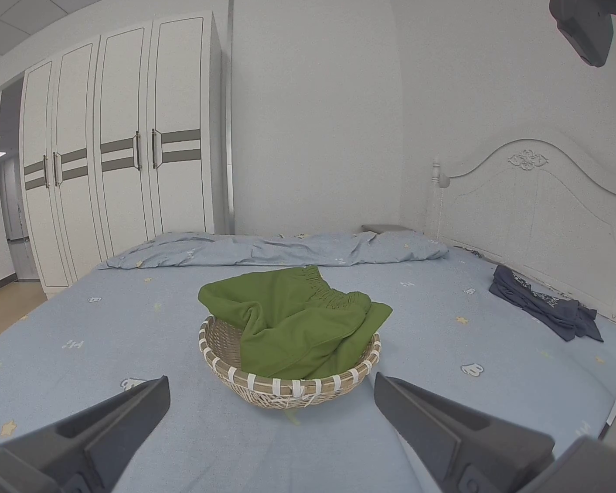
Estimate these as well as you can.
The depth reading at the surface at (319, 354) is 31.1 cm.
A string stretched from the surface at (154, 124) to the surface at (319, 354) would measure 151.5 cm.
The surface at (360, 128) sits 189.7 cm from the camera.
